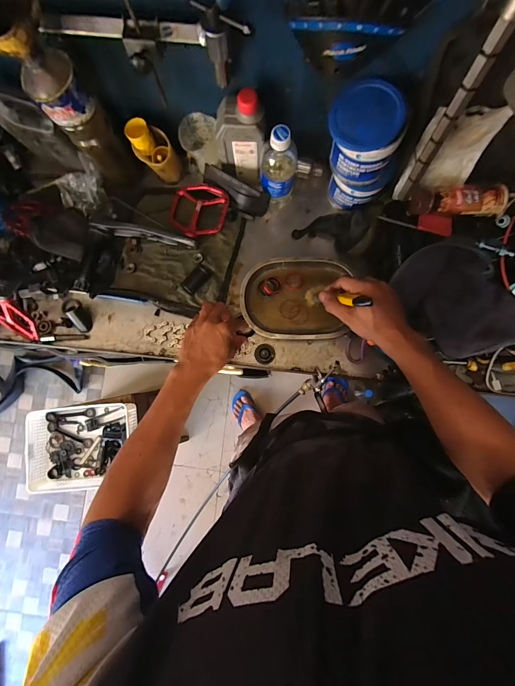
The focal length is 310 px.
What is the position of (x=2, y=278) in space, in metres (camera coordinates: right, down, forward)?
(-0.443, -0.114, 0.534)

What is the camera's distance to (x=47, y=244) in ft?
1.854

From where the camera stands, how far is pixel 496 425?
37.0 centimetres

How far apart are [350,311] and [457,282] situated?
174 mm

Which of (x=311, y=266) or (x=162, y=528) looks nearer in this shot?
(x=311, y=266)

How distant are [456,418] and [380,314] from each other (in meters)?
0.165

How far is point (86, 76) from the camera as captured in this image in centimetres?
48.0

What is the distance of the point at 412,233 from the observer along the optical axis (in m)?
0.539

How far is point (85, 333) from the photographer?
0.602m

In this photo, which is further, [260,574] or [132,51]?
[132,51]

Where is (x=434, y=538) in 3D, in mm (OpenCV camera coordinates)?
(127, 141, 226)

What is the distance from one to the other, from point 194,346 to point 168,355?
129mm

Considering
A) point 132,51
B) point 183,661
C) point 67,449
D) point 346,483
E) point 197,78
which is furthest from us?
point 67,449

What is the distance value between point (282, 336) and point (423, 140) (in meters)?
0.371

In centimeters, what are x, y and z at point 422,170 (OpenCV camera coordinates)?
(25.6, -26.8, 47.3)

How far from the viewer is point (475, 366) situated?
1.781ft

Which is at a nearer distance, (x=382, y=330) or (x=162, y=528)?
(x=382, y=330)

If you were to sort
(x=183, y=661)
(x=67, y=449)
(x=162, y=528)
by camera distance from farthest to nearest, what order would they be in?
(x=162, y=528) > (x=67, y=449) > (x=183, y=661)

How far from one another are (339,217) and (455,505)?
20.93 inches

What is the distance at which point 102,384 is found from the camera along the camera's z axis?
147.4 cm

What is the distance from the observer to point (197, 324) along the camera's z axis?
51.2cm

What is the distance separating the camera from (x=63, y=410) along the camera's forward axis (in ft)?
3.425

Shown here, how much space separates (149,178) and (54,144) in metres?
0.163
